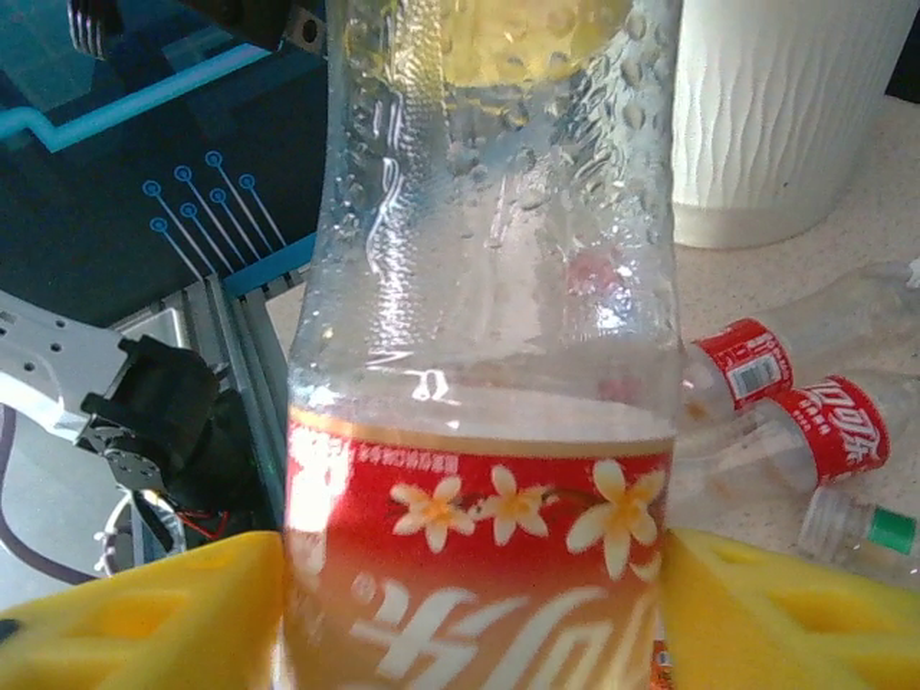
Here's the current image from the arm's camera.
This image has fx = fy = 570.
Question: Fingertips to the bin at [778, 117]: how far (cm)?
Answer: Something like 44.1 centimeters.

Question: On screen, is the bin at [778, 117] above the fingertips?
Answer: Yes.

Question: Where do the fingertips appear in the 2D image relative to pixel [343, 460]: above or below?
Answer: The fingertips appear below pixel [343, 460] in the 2D image.

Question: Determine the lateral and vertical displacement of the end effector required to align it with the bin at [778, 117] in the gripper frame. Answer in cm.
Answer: Move the gripper 22.8 centimeters to the right and 4.5 centimeters up.

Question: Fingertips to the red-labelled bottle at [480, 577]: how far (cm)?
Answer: It measures 2.7 centimeters.

